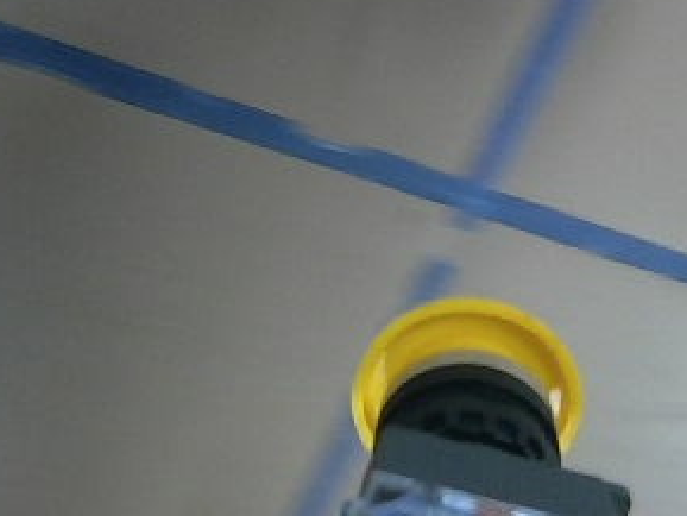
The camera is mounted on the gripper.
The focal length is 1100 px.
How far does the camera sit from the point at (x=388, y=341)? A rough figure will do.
187 mm
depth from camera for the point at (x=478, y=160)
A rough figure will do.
335 mm
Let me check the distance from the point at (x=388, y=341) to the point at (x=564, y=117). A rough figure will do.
173 mm
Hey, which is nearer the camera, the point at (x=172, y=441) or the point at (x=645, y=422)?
the point at (x=172, y=441)
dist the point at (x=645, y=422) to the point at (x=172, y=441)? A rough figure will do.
174 mm
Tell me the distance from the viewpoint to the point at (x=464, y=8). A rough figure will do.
314 mm
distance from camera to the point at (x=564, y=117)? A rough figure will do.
338 mm
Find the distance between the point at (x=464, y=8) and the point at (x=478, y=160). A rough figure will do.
47 mm
